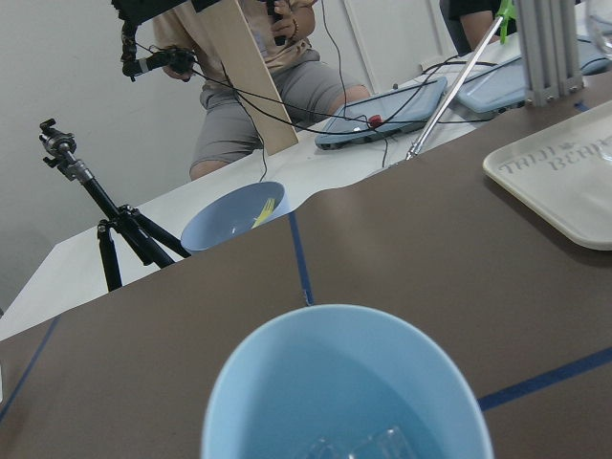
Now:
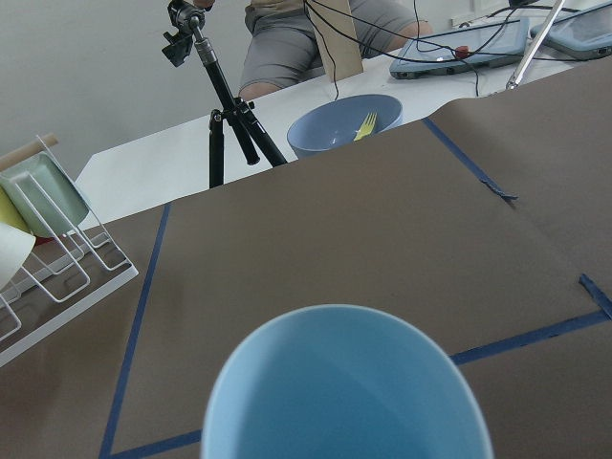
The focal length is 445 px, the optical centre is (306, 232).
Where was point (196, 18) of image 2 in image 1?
[65, 144]
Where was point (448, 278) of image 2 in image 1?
hidden
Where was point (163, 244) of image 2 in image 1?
[35, 364]
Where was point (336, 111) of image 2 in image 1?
[236, 200]
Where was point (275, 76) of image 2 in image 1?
[222, 153]
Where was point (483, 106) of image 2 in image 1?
[339, 198]
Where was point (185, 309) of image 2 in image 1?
[18, 444]
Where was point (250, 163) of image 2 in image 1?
[145, 264]
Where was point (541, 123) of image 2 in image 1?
[380, 218]
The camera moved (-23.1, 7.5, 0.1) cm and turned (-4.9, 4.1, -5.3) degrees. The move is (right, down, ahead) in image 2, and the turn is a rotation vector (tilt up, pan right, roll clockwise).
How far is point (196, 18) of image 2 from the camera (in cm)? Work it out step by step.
Same point in image 1: (65, 144)
Lens distortion: small
Corrected for the turn = (65, 144) rotated by (4.9, -4.1, 5.3) degrees = (27, 74)
Shift in x = 27 - 196 = -169 px
Pixels from centre = 27 - 306 = -279 px
Depth = (focal length * move right - pixels from centre * move ahead) / shift = (445 * (-23.1) - (-279) * 0.1) / (-169) = (-10279.5 - (-27.9)) / (-169) = -10251.6 / (-169) = 60.7 cm
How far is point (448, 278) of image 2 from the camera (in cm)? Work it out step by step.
Same point in image 1: hidden, so can't triangulate
Depth by eye ~ 39.0 cm
